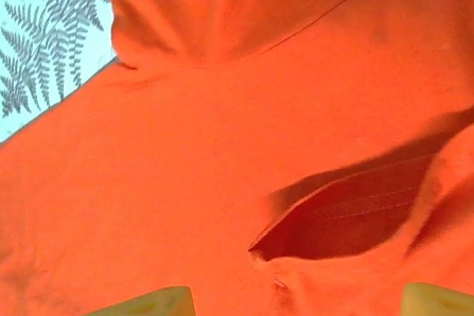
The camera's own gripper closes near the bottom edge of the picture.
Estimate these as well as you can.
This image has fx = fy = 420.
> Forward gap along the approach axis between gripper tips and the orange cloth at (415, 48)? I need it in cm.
10.5 centimetres or so.
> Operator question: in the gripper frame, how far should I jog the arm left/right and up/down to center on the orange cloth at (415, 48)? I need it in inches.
You'd move 2.0 inches to the right and 1.4 inches up.
